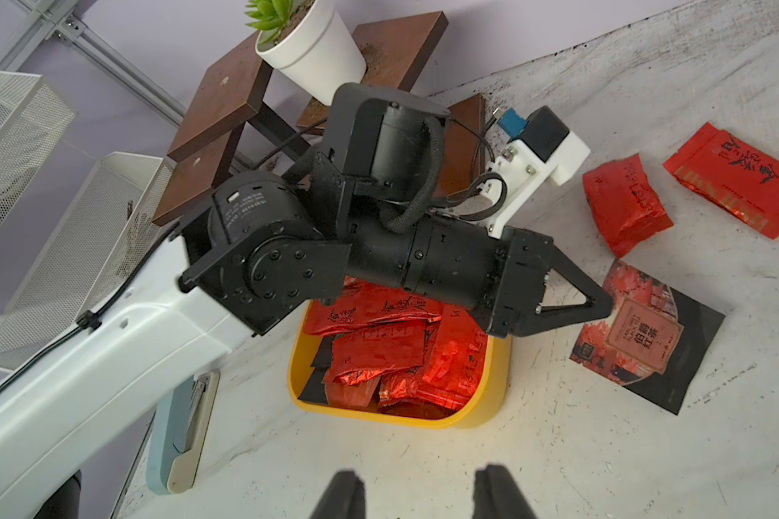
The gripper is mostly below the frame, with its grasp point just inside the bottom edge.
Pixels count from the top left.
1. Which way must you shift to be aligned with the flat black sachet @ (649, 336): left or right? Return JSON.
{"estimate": "right"}
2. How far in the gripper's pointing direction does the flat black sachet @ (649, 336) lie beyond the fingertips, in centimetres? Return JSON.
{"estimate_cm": 20.5}
